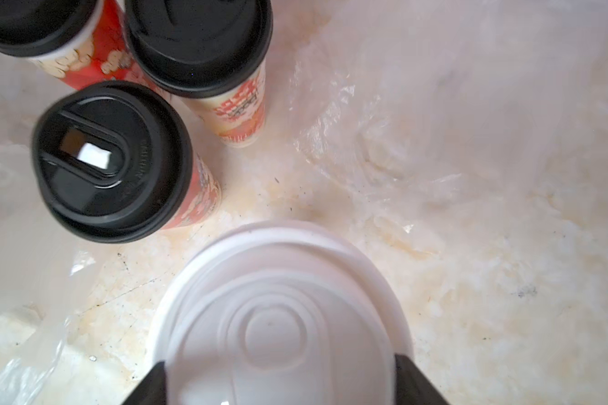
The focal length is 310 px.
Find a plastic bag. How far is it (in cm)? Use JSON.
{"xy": [438, 80], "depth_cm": 35.3}
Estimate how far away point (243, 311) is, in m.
0.09
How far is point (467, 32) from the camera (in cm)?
35.7
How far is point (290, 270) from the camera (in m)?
0.09
